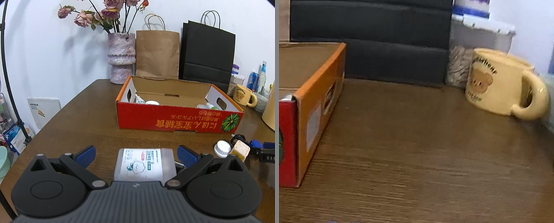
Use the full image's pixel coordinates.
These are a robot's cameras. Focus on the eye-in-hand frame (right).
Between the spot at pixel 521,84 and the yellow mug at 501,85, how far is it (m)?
0.030 meters
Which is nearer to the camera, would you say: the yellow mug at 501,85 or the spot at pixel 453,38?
The yellow mug at 501,85
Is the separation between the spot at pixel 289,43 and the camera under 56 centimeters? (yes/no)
Yes
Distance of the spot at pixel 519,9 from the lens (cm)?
57.7 centimeters
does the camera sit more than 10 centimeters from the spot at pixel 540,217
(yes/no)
Yes
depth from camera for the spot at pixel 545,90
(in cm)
38.6 centimeters
